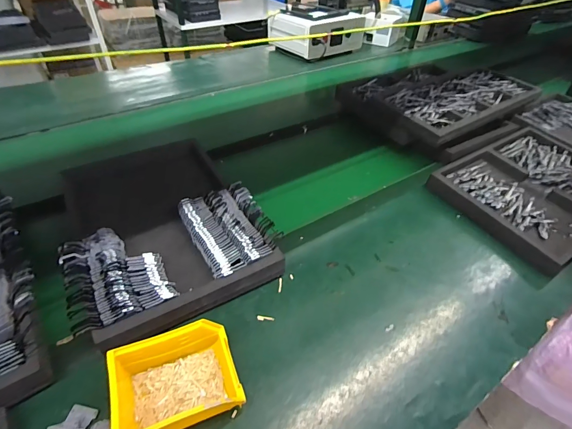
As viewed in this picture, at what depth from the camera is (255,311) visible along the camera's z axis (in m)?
0.525

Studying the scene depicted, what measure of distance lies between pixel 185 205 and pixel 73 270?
0.690 ft

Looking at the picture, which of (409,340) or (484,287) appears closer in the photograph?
(409,340)

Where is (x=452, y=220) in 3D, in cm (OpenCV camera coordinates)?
(35.8, 1.5, 69.4)

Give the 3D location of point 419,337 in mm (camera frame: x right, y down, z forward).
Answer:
(210, 194, 500)

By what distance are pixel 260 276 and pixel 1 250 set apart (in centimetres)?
48.7

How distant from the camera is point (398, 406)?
1.407 ft

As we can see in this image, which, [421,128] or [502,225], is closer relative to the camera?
[502,225]

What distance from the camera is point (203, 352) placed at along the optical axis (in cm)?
47.0

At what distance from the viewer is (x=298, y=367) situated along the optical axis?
47.0 centimetres

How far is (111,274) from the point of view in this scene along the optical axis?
0.512m

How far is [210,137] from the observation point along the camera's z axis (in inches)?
48.27

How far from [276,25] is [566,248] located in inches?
55.05

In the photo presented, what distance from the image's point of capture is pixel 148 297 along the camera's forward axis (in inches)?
19.10

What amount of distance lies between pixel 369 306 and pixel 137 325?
1.181 ft

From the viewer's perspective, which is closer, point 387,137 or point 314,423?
point 314,423

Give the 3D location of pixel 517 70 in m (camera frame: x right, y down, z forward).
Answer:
(1.034, -0.638, 1.453)

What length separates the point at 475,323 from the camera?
20.61 inches

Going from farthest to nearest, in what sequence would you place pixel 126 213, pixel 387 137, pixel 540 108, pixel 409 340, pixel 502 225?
pixel 540 108, pixel 387 137, pixel 126 213, pixel 502 225, pixel 409 340

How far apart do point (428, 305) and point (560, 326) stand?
38.0 centimetres

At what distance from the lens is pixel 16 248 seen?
59.3cm

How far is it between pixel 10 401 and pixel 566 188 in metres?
1.089

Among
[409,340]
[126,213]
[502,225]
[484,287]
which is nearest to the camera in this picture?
[409,340]
